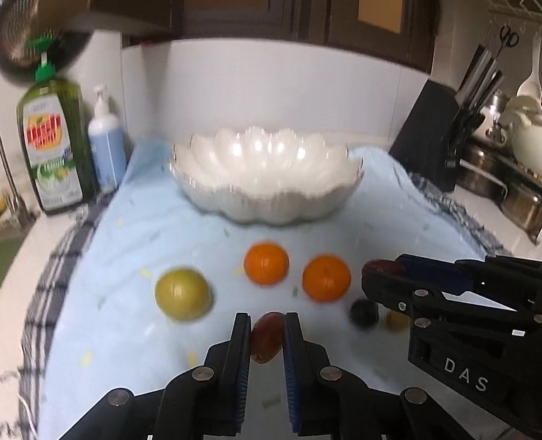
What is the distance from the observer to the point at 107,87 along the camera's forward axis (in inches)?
15.43

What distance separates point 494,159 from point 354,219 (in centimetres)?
45.8

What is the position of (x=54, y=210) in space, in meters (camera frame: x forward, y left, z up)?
(0.360, 0.360, 0.027)

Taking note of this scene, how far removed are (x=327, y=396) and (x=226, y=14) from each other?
697 mm

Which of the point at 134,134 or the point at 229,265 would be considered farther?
the point at 134,134

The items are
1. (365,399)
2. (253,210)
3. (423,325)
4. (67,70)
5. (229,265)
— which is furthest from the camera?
(67,70)

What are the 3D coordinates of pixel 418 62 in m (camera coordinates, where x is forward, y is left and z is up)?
(0.613, -0.410, 0.456)

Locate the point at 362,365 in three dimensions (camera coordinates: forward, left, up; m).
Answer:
(0.196, -0.076, -0.117)

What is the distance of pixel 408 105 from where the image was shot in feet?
1.998

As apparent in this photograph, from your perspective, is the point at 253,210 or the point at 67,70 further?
the point at 67,70

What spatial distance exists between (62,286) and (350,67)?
63.0cm

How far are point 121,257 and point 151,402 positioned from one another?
264mm

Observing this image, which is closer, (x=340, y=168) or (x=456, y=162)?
(x=340, y=168)

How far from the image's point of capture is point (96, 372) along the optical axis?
166mm

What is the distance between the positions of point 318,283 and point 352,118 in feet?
1.559

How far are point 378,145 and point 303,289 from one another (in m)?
0.507

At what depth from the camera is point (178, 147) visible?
40.5cm

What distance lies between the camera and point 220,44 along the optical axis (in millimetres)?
421

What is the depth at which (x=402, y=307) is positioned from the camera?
0.129 m

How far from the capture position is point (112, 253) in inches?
11.34

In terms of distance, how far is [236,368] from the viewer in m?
0.075

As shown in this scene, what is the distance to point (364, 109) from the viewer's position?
582mm

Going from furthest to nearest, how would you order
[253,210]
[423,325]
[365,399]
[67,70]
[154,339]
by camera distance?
[67,70] > [253,210] > [154,339] > [423,325] > [365,399]
